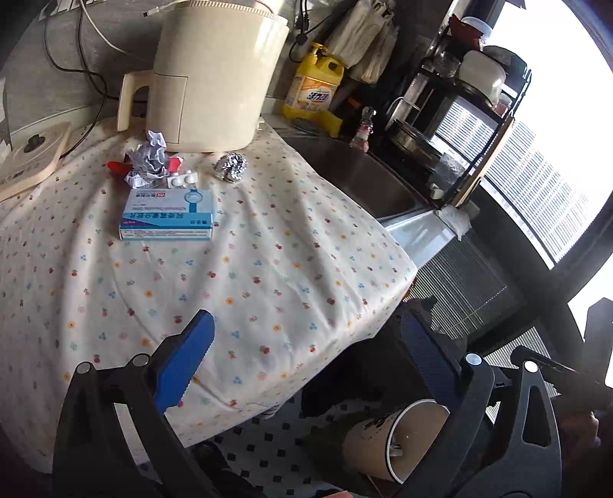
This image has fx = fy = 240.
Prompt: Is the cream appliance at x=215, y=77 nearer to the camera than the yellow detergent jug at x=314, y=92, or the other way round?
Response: The cream appliance

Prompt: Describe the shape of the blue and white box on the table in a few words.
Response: Flat and rectangular

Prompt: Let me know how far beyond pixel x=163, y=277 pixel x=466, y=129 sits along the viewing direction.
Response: 432 millimetres

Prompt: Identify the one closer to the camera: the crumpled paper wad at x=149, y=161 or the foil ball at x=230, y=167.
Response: The crumpled paper wad

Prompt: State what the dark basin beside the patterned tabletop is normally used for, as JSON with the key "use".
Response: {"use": "washing dishes, food or hands"}

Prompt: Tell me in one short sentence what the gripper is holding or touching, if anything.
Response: The gripper is open and isn't holding anything.

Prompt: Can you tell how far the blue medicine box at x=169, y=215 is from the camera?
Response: 214 millimetres

